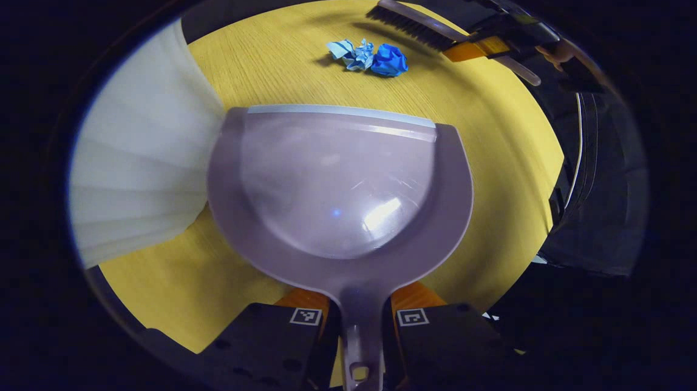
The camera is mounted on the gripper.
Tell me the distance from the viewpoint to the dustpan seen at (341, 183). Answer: About 147 millimeters.
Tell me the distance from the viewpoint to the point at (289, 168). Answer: About 141 millimeters.
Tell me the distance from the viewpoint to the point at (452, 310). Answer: About 66 millimeters.
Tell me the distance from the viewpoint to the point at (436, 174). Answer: About 154 millimeters.
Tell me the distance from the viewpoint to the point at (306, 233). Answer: About 139 millimeters.
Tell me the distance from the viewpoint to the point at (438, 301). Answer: About 83 millimeters.
